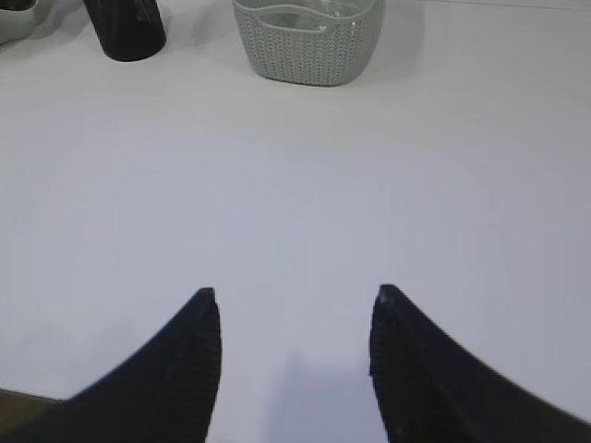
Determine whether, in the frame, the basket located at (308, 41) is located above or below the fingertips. Above.
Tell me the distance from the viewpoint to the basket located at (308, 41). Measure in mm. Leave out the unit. 465
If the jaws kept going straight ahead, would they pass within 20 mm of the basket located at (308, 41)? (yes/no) No.
